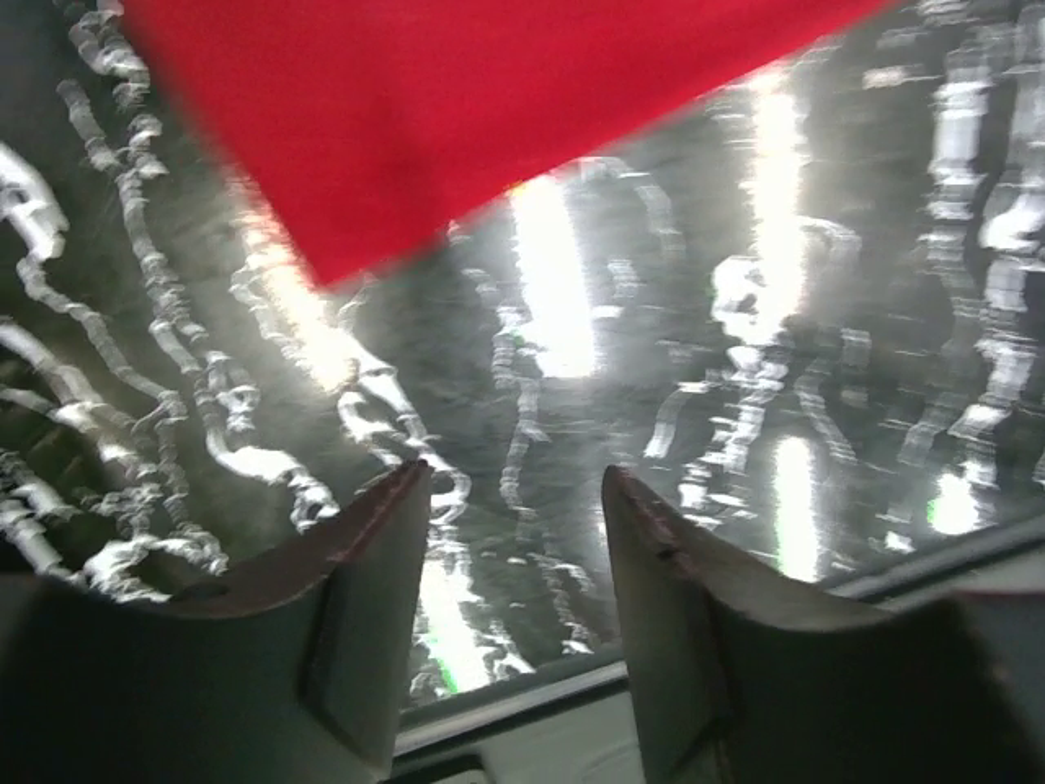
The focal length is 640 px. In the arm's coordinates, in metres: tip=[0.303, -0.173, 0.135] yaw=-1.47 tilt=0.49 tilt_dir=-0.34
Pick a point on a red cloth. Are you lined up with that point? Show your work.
Red cloth: pixel (379, 118)
Where the gripper would land: (452, 324)
Error right in the image ≈ -0.022 m
Error up in the image ≈ 0.077 m
Image right, in the arm's axes = (cos(yaw), sin(yaw)) = (cos(-1.47), sin(-1.47)) = (0.101, -0.995)
Image up, in the arm's axes = (-sin(yaw), cos(yaw)) = (0.995, 0.101)
Move = error right · image right + error up · image up = -0.022 · (0.101, -0.995) + 0.077 · (0.995, 0.101) = (0.074, 0.030) m
New position = tip + move = (0.303, -0.173) + (0.074, 0.030) = (0.377, -0.143) m
Distance to move = √(0.074² + 0.030²) = 0.080 m
Lined up (within 0.02 m)? 0.080 ≥ 0.02, so no
